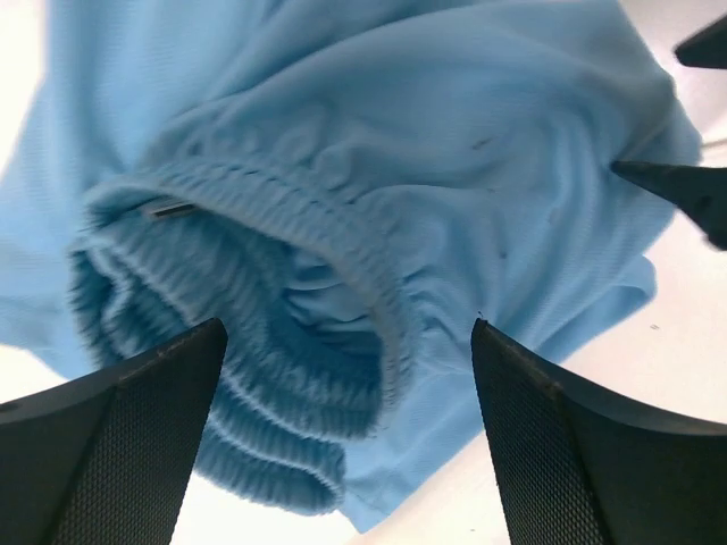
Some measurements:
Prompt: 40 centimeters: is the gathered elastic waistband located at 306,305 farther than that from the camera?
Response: no

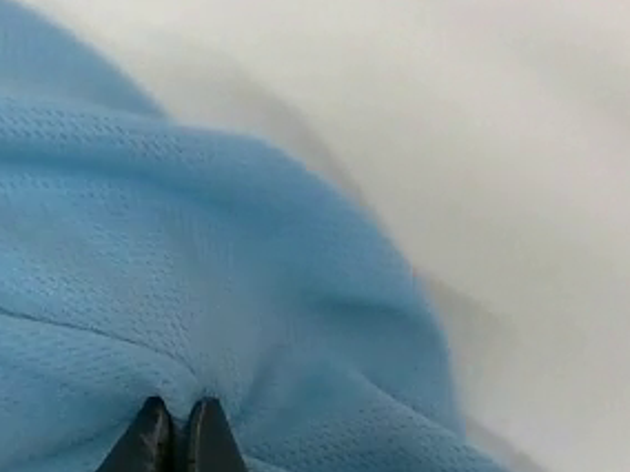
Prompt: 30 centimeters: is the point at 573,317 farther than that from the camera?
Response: no

